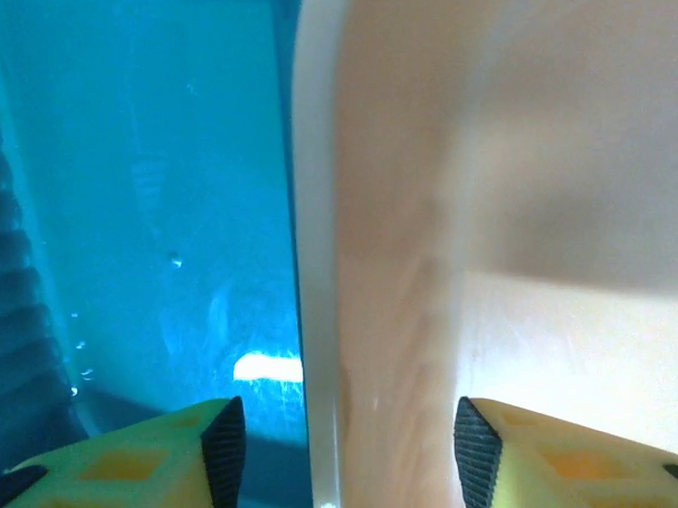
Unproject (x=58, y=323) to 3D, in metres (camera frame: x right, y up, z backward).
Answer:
(-0.118, -0.029, -0.184)

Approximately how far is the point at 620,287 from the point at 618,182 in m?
0.026

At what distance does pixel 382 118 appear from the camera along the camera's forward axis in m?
0.105

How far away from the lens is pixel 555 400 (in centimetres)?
12.1

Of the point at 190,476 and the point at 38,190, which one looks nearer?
the point at 190,476

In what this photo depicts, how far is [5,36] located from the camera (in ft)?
0.484

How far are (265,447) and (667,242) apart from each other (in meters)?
0.147

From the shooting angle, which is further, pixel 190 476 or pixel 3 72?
pixel 3 72

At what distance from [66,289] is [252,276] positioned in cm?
9.0

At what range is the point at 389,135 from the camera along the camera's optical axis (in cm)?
10.7

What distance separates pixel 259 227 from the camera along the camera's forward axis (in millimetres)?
137

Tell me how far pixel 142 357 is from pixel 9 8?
0.130 m

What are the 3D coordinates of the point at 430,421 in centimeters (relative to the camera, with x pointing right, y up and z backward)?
(2.8, -5.2, -13.3)

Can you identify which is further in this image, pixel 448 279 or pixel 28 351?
pixel 28 351

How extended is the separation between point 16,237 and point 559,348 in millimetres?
192

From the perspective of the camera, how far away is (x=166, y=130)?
0.453ft

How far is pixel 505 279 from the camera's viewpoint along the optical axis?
11.4 cm

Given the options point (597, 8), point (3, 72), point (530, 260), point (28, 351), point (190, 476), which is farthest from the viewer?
point (28, 351)

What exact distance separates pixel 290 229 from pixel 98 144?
75mm

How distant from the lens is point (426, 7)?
0.097 metres

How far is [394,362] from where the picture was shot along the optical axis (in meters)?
0.119

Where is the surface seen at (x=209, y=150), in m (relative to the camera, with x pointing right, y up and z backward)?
(-0.040, 0.032, -0.135)

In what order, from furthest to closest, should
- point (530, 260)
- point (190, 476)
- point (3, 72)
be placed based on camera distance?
point (3, 72) → point (530, 260) → point (190, 476)
